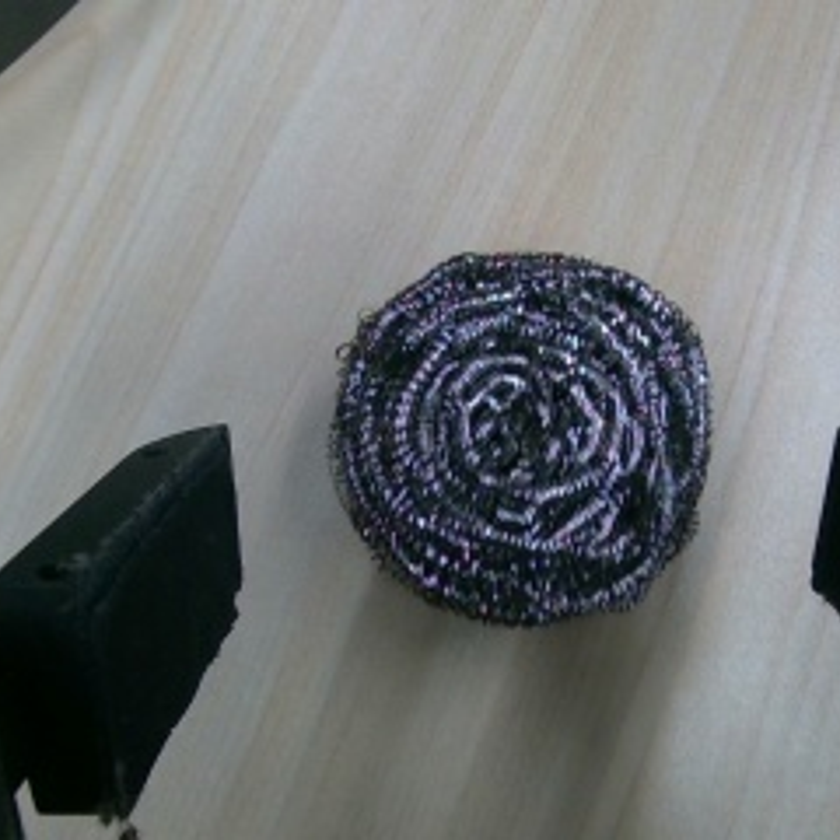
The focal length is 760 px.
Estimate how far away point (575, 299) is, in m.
0.11
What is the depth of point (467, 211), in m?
0.15
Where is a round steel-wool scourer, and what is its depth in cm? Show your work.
Location: (523, 432)
Edges: (334, 439), (708, 439)
Apparent size = 708 - 334 = 374 px
Actual size ~ 5.4 cm
Depth = focal length * actual size / apparent size = 760 * 5.4 / 374 = 11.0 cm
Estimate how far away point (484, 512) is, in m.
0.10
